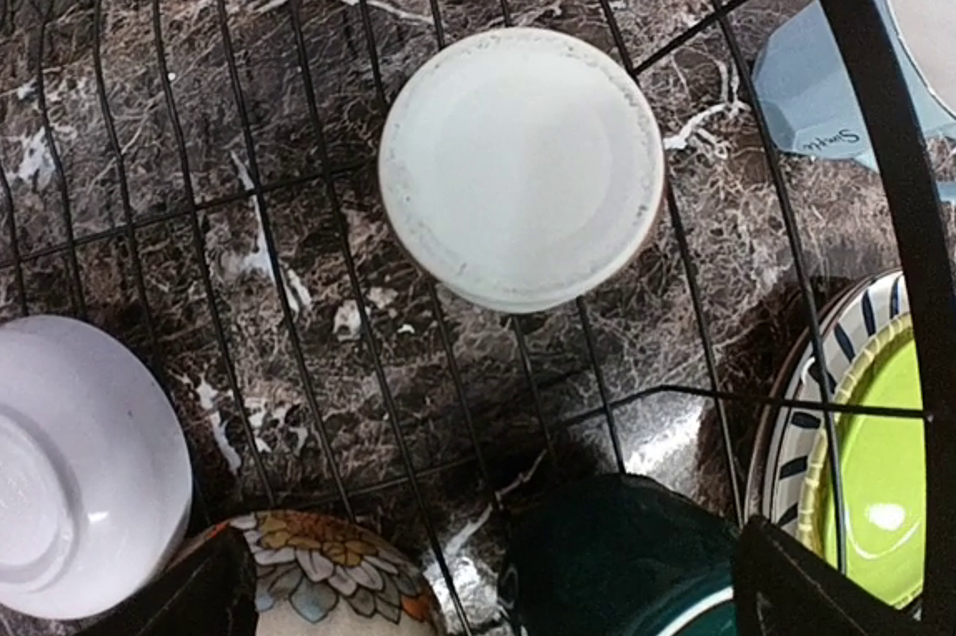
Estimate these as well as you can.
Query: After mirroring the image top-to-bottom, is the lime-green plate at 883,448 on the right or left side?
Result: right
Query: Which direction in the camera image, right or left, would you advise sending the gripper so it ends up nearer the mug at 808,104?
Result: right
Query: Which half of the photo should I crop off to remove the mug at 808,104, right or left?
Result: right
